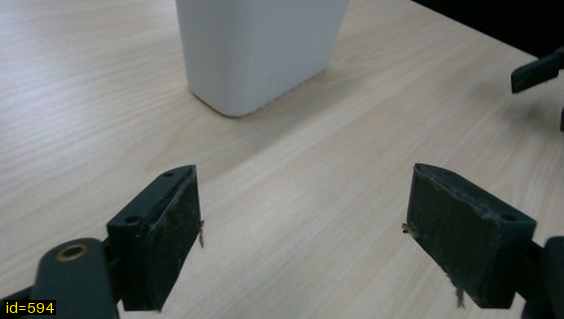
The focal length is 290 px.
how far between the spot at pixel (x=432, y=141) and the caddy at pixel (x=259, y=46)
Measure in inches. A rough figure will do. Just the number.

7

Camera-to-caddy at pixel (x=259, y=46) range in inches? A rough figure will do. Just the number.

8

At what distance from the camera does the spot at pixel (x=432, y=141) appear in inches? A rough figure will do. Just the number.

10

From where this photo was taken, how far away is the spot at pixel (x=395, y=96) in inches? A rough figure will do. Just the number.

12

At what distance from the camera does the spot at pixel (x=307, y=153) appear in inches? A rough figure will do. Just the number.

9

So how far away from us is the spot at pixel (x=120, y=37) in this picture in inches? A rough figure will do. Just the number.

11

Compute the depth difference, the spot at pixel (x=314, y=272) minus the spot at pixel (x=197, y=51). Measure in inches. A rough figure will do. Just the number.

-2

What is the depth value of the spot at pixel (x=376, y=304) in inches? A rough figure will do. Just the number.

6

